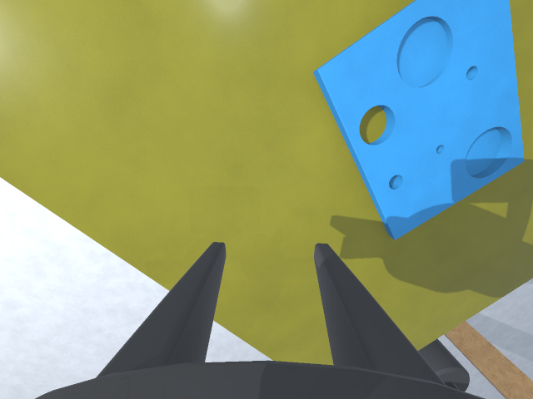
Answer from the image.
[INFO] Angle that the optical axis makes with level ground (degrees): 66
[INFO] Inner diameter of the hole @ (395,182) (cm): 1
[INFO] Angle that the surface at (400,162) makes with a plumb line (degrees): 90
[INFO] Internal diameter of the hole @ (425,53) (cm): 4
